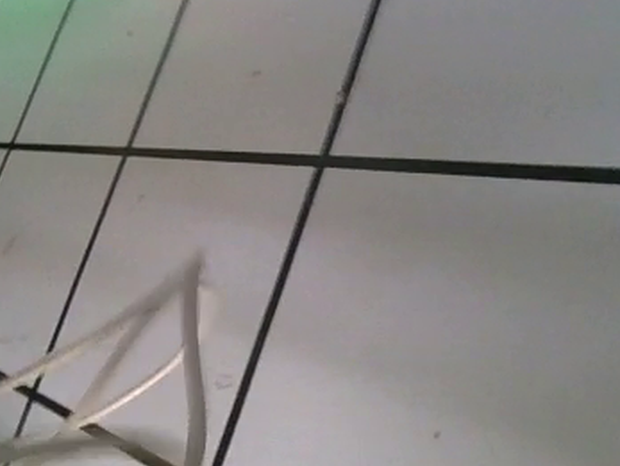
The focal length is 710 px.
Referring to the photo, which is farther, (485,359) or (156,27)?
(156,27)

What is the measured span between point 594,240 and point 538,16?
6.3cm

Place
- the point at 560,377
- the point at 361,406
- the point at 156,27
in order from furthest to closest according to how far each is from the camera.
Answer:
1. the point at 156,27
2. the point at 361,406
3. the point at 560,377

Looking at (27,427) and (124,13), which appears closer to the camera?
(27,427)

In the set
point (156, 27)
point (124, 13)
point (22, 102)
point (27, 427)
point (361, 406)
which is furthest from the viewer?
point (22, 102)

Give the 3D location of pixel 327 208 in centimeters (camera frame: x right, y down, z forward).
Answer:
(0.5, -0.7, 20.2)

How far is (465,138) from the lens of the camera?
0.604 ft

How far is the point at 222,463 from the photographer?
0.190 meters

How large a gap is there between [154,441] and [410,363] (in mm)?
87

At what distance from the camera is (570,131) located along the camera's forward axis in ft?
0.552

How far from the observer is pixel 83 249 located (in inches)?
10.57

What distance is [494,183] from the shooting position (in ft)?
0.572

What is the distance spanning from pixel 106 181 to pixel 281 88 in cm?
8.7

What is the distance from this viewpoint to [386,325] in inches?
6.96

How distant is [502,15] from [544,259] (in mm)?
70

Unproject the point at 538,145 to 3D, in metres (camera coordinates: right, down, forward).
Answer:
(0.053, -0.020, 0.171)

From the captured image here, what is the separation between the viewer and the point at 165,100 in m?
0.271

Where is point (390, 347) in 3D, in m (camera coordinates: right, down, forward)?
(0.019, 0.028, 0.174)

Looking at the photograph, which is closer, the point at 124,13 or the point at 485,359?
the point at 485,359

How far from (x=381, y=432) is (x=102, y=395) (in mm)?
107

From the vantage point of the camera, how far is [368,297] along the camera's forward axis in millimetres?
183

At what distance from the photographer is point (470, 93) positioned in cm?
18.8

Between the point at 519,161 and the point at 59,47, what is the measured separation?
0.255 metres
